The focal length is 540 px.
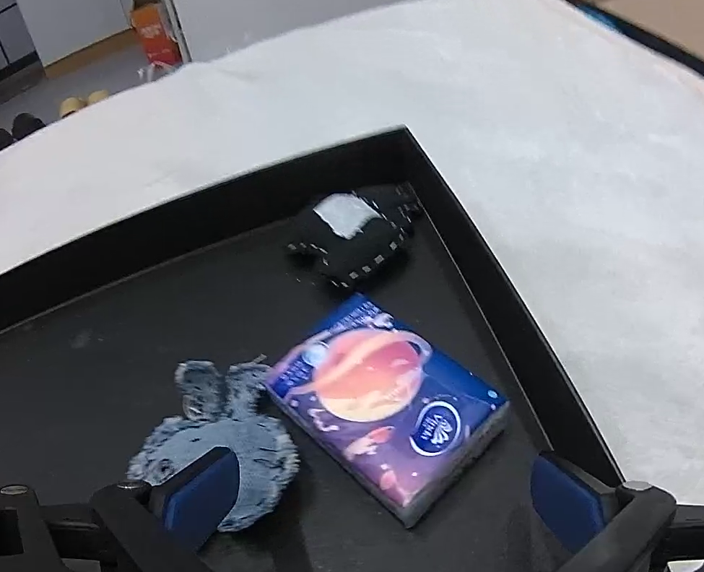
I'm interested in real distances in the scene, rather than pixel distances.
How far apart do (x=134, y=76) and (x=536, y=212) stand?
1919mm

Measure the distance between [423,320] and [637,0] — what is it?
453 millimetres

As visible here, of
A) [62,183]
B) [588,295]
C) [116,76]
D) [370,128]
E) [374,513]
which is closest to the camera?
[374,513]

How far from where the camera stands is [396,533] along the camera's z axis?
0.503 feet

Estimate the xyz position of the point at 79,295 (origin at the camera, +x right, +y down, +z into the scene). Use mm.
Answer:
(-141, 2, 254)

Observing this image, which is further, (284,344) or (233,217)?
(233,217)

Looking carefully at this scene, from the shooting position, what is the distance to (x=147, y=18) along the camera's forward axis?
5.472 ft

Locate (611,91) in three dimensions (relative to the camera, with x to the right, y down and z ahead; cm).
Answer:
(16.7, -13.1, 31.0)

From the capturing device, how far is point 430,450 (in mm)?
149

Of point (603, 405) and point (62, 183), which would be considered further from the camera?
point (62, 183)

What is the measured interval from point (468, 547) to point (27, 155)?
0.510m

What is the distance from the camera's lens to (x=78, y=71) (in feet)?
6.777

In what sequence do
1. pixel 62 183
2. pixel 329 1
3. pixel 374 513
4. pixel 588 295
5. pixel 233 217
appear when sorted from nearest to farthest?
pixel 374 513, pixel 588 295, pixel 233 217, pixel 62 183, pixel 329 1

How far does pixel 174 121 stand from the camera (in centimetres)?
41.0

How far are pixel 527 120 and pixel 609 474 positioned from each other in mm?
233

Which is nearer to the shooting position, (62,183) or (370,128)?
(370,128)

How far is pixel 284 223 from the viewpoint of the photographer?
0.259 meters

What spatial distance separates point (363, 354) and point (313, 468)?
0.137 feet

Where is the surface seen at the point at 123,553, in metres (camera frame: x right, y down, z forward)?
(-0.035, 0.039, 0.068)

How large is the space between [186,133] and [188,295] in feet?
0.648

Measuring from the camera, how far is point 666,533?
0.236 ft

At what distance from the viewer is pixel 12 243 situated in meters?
0.342

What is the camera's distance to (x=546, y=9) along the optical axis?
16.79 inches
